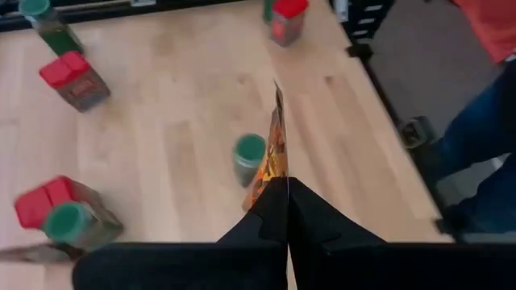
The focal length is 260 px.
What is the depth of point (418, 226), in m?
0.425
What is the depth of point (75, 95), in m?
0.429
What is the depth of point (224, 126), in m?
0.474
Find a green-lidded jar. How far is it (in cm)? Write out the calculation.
Location: (58, 35)
Endpoints: (40, 36), (60, 19)
Size in the image = sqrt((60 - 40)^2 + (36 - 19)^2) = 26 px
True size: about 4.5 cm
Depth = focal length * true size / size in the image = 260 * 4.5 / 26 = 45.0 cm
